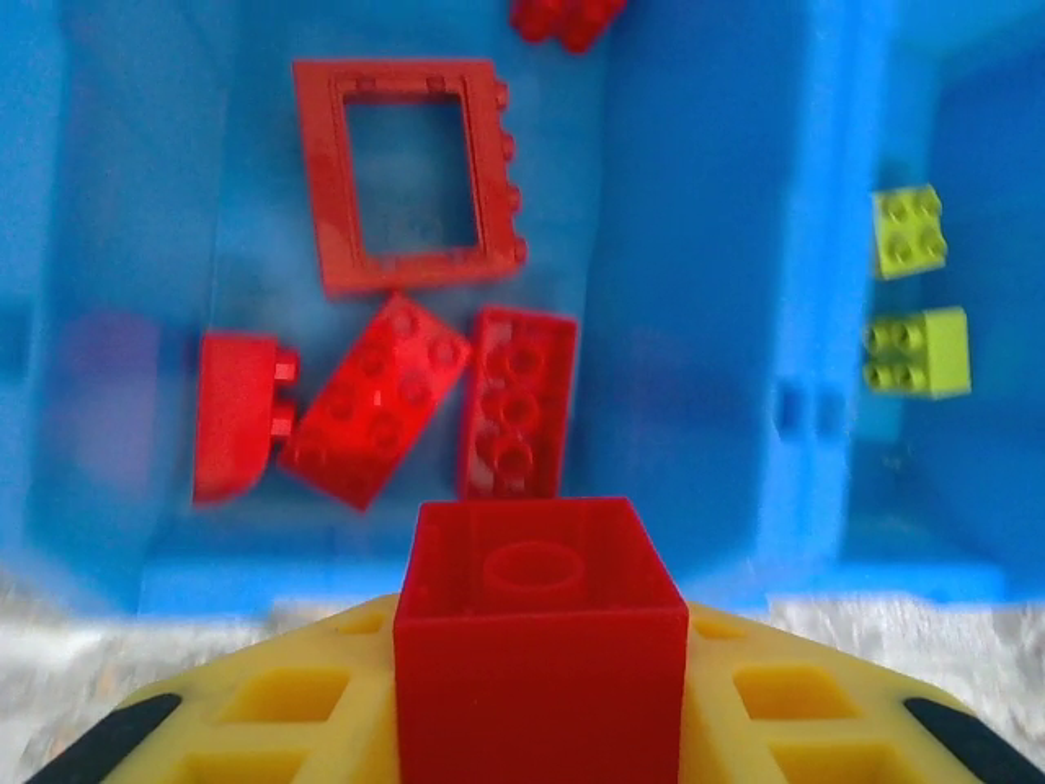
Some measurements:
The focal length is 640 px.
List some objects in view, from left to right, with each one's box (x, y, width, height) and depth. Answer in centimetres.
blue plastic bin: [0, 0, 1045, 614]; 16.3 cm
lime green toy brick: [864, 307, 108, 92]; 24.4 cm
lime green toy brick: [874, 185, 73, 94]; 25.0 cm

